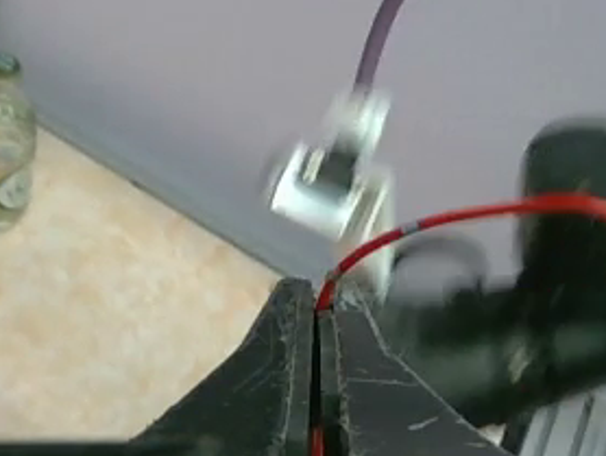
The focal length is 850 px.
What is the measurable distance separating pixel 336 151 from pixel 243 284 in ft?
1.63

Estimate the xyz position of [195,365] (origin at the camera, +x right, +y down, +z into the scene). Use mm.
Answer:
(-92, 117, 738)

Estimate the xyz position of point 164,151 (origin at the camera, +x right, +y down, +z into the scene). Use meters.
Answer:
(-0.149, -0.083, 0.918)

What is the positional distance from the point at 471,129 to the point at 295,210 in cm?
43.5

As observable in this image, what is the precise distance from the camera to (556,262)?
1.066ft

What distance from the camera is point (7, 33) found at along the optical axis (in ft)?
3.09

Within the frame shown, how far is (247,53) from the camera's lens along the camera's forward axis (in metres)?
0.81

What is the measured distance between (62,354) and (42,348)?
0.66 inches

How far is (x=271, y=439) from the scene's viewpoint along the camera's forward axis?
0.264 ft

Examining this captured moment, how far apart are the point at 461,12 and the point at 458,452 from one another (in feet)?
2.25

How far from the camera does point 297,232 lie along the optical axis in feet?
2.94

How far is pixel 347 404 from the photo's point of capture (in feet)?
0.29

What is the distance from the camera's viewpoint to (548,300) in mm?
339

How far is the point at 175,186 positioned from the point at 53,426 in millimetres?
312

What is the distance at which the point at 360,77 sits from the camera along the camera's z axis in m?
0.76

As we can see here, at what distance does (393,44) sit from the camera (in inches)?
28.71

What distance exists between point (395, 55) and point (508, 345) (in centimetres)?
43.9

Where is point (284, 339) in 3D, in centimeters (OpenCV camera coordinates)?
(-0.2, 1.4, 11.2)
